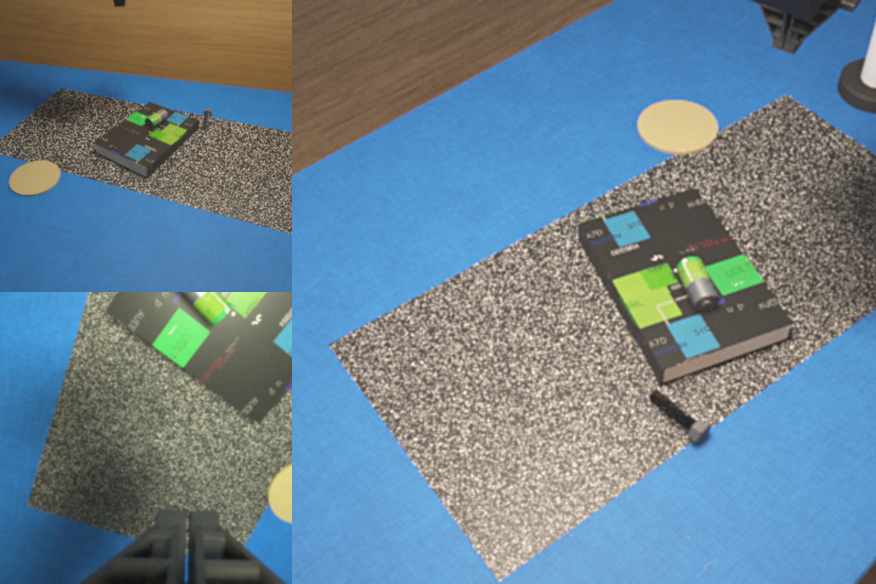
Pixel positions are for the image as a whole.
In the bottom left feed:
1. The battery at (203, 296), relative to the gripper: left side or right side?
Right.
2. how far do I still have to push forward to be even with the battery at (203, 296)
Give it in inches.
8.9in.
